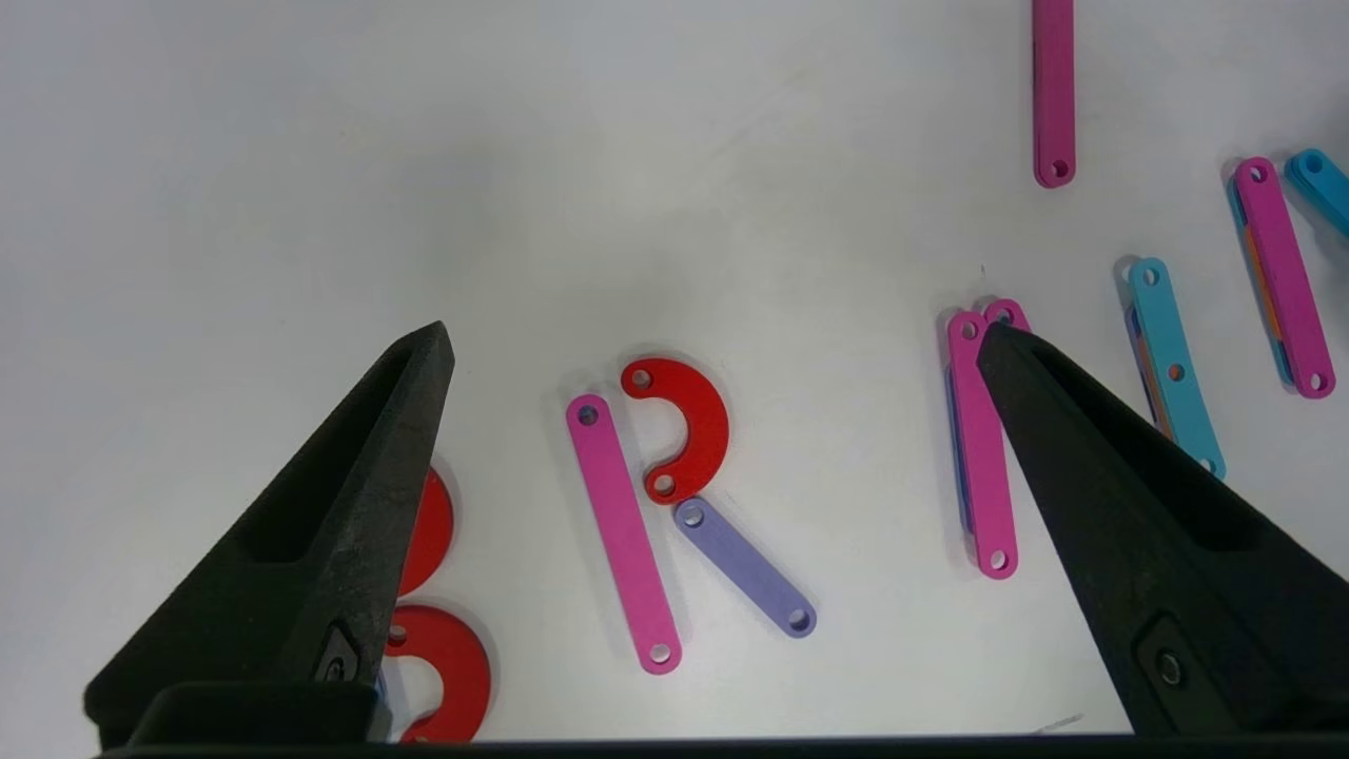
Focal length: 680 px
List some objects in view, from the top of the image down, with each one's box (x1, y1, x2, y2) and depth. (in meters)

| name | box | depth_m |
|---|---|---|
| magenta plastic strip | [1032, 0, 1076, 189] | 0.343 |
| magenta plastic strip | [1233, 157, 1335, 398] | 0.350 |
| light blue plastic strip | [1129, 257, 1226, 479] | 0.341 |
| magenta plastic strip | [947, 299, 1030, 580] | 0.328 |
| red curved plastic piece | [621, 357, 729, 504] | 0.319 |
| magenta plastic strip | [567, 394, 682, 675] | 0.309 |
| red curved plastic piece | [397, 469, 453, 597] | 0.304 |
| purple plastic strip | [673, 497, 816, 638] | 0.321 |
| red curved plastic piece | [386, 605, 491, 743] | 0.302 |

